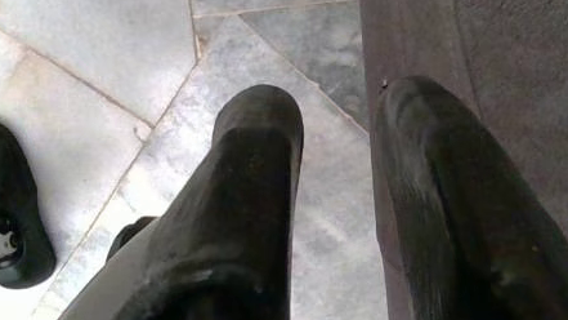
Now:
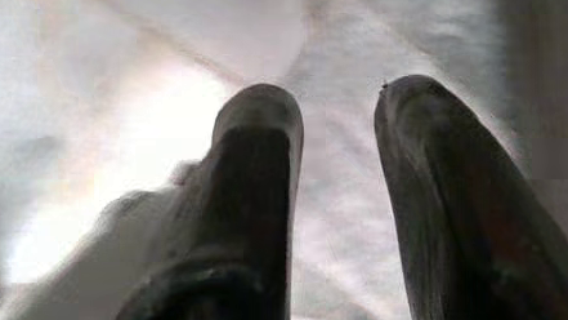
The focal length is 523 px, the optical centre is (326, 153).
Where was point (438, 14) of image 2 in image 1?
[332, 43]
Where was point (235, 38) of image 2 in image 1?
[121, 60]
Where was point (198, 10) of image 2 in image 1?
[84, 31]
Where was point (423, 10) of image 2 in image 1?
[315, 39]
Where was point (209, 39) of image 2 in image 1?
[95, 61]
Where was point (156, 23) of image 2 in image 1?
[40, 43]
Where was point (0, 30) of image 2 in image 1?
out of view
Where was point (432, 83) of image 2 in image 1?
on the gripper
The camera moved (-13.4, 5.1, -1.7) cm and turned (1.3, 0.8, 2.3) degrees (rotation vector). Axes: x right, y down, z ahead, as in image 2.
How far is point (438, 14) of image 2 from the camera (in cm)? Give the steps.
Match in image 1: (332, 43)
Lens distortion: small
With the camera's turn undone = (332, 43) rotated by (-1.3, -0.8, -2.3) degrees = (321, 55)
Disparity in x = 321 - 438 = -117 px
Pixels from centre = 321 - 326 = -5 px
Depth = (focal length * move right - pixels from centre * move ahead) / disparity = (523 * (-13.4) - (-5) * (-1.7)) / (-117) = (-7008.2 - 8.5) / (-117) = -7016.7 / (-117) = 60.0 cm
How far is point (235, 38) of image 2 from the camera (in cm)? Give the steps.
Match in image 1: (121, 60)
Lens distortion: small
With the camera's turn undone = (121, 60) rotated by (-1.3, -0.8, -2.3) degrees = (110, 80)
Disparity in x = 110 - 235 = -125 px
Pixels from centre = 110 - 326 = -216 px
Depth = (focal length * move right - pixels from centre * move ahead) / disparity = (523 * (-13.4) - (-216) * (-1.7)) / (-125) = (-7008.2 - 367.2) / (-125) = -7375.4 / (-125) = 59.0 cm
